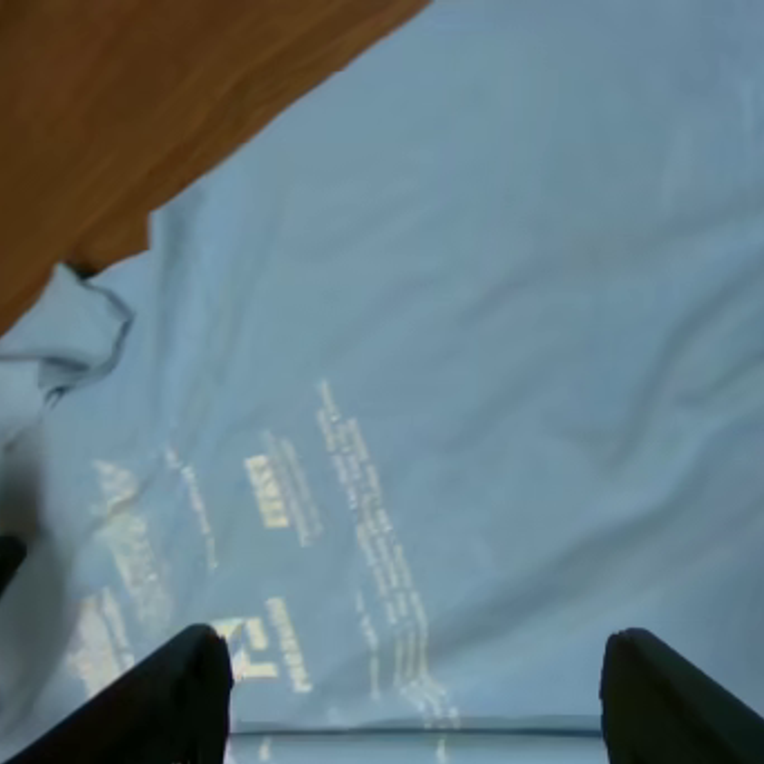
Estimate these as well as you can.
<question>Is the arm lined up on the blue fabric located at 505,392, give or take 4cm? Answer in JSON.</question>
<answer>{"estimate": false}</answer>
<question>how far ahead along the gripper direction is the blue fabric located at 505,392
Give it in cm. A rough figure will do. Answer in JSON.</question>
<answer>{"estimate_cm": 22}</answer>
